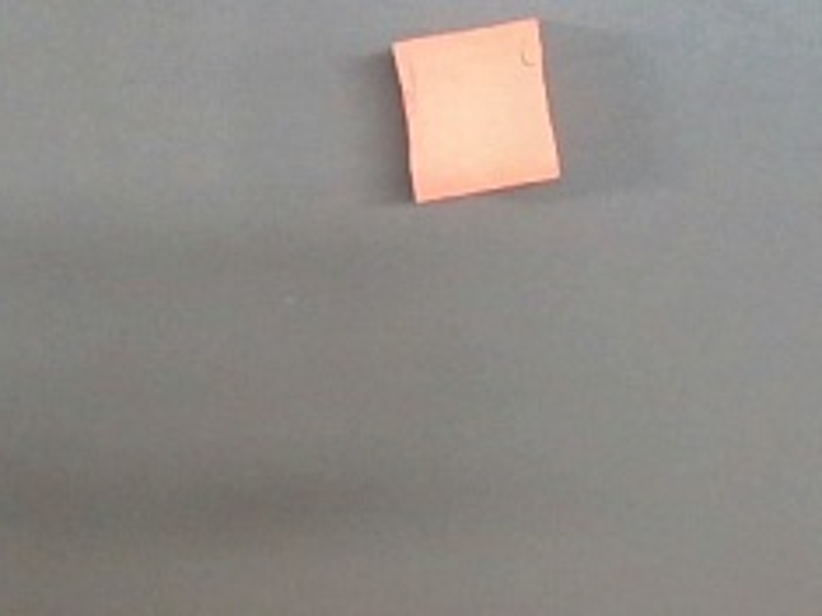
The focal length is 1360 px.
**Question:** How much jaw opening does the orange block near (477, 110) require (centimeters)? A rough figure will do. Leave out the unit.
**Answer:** 6

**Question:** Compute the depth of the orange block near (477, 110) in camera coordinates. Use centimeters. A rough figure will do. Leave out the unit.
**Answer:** 54

